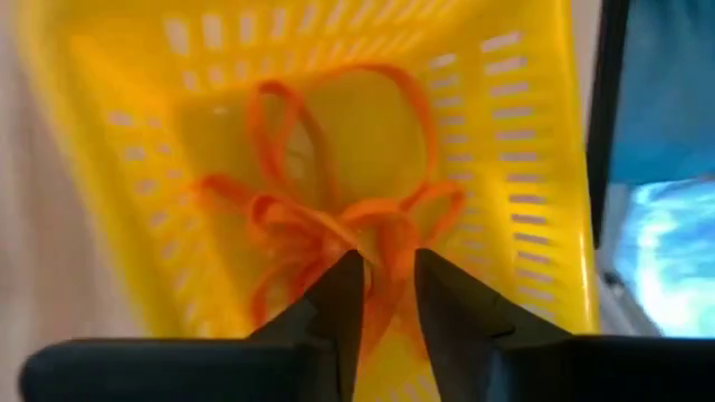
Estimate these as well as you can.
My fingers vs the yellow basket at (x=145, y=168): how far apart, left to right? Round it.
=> Left by 2in.
